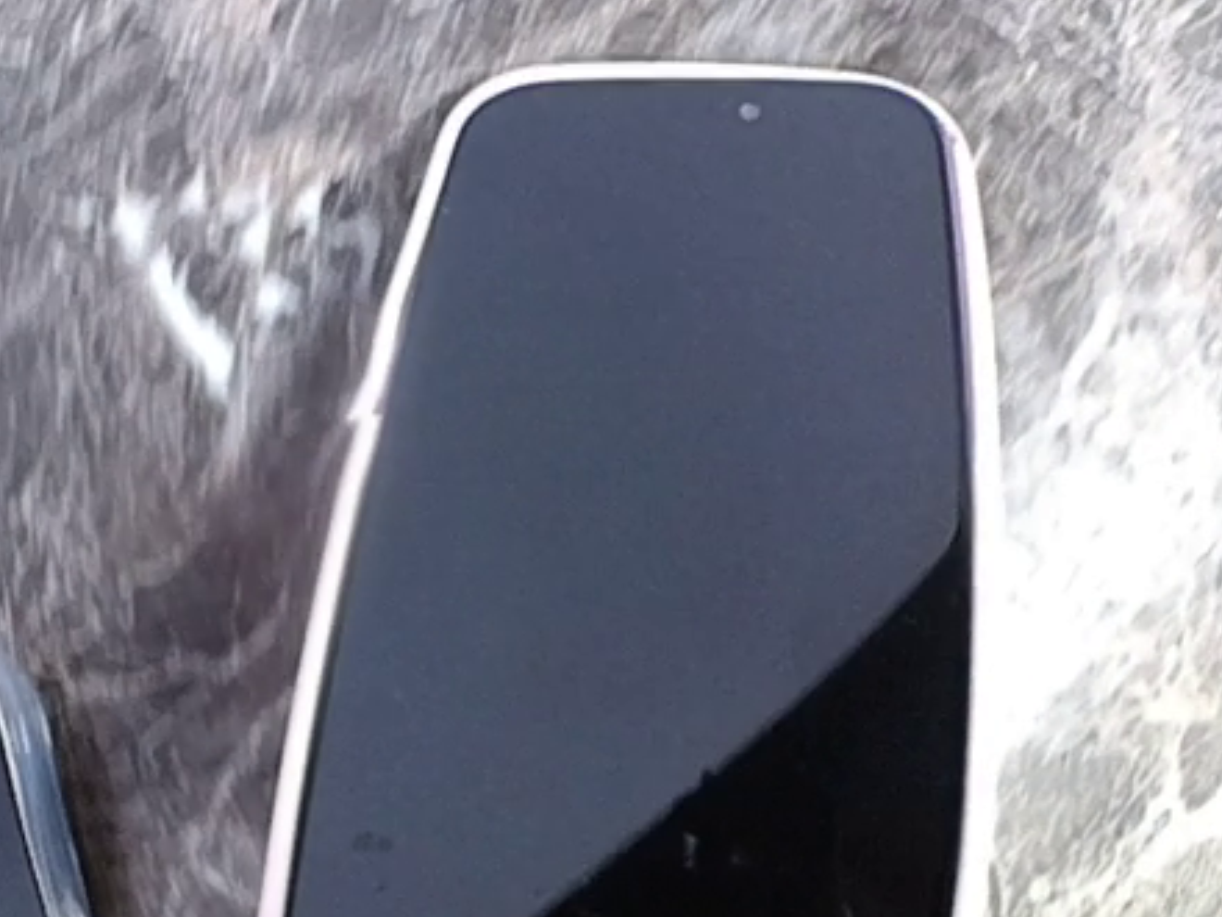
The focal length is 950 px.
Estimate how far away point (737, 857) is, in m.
0.088
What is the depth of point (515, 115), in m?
0.131
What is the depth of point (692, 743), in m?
0.093
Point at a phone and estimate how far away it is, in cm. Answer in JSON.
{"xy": [629, 846], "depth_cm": 9.0}
